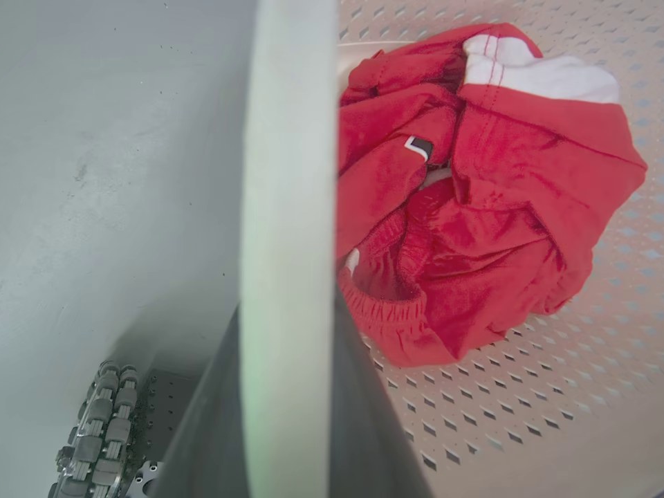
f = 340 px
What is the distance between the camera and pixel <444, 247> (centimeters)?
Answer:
22.6 cm
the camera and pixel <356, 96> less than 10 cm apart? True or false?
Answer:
False
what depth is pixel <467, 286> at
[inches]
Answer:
8.9 in
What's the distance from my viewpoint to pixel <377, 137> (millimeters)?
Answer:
224 mm
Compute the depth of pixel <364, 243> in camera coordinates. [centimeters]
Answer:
23.1 cm
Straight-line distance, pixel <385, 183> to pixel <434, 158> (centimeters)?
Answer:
3.5 cm
